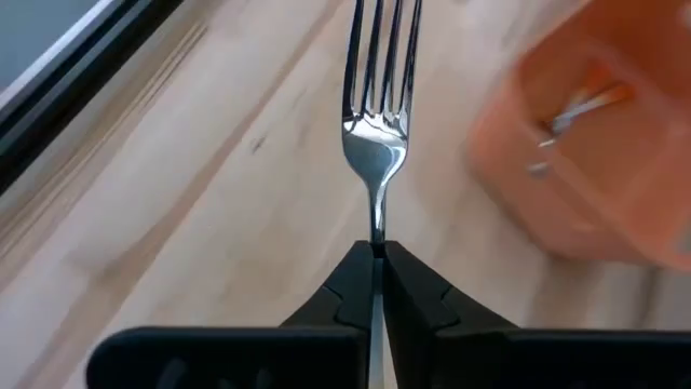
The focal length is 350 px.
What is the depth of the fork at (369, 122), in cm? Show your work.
True size ≈ 2.0 cm
Edges: (341, 120), (409, 126)
Size in pixels = √((409 - 341)² + (126 - 120)²) = 68 px
Distance from the camera = focal length · true size / size in pixels = 350 · 2.0 / 68 = 10.3 cm
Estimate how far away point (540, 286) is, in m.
0.235
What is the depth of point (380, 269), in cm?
9.0
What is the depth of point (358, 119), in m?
0.104
